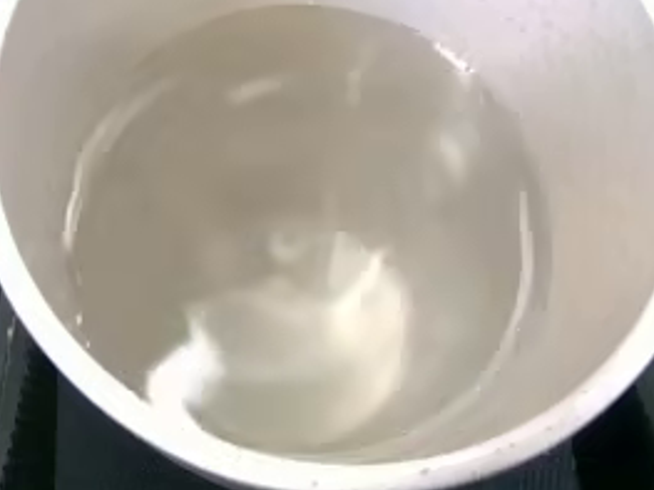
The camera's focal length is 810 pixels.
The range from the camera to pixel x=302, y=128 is 126 millimeters.
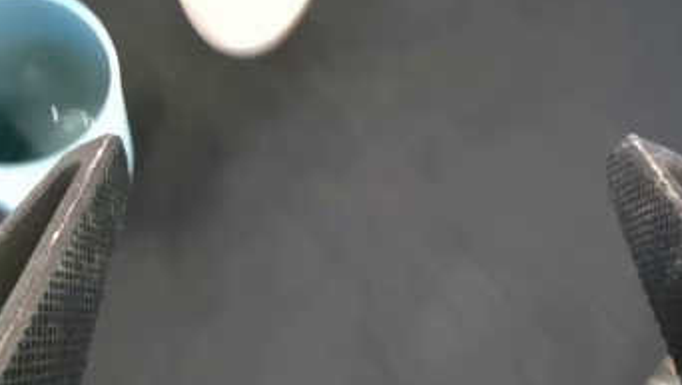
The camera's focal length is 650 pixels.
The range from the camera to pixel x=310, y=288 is 306 millimeters.
